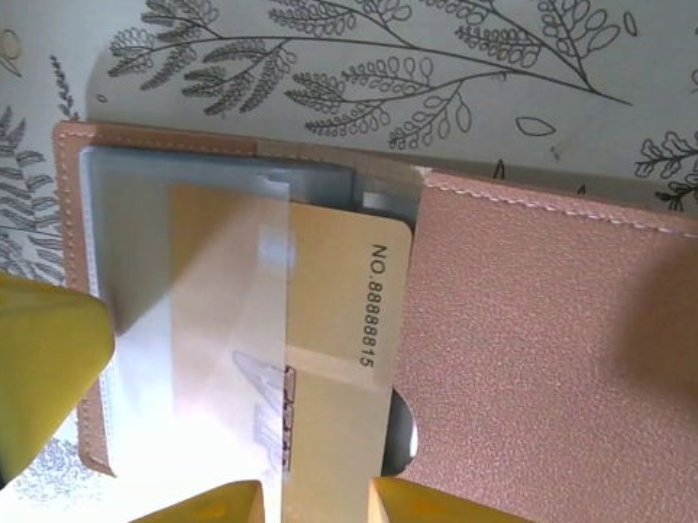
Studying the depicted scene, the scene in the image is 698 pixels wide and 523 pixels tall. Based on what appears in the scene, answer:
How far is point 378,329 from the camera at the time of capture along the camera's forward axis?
107 millimetres

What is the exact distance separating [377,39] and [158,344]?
84mm

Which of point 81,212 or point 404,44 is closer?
point 404,44

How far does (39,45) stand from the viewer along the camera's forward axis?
0.465ft

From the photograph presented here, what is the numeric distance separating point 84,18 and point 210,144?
0.046 m

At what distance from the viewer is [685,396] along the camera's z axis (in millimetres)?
92

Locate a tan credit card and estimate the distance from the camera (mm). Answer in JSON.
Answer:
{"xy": [328, 336], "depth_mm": 112}

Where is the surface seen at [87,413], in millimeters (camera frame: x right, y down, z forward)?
(-78, 46, 162)

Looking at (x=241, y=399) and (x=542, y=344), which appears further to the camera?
(x=241, y=399)

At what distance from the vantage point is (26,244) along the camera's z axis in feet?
0.536

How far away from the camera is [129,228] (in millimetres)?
131

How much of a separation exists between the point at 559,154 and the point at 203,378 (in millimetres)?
89

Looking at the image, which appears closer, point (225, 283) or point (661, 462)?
point (661, 462)

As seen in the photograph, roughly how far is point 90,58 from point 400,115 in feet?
0.264

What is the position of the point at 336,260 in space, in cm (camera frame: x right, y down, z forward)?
(-0.2, 0.0, 10.7)

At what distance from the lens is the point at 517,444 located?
0.339 feet

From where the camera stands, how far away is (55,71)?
0.142 m

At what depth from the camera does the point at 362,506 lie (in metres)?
0.120
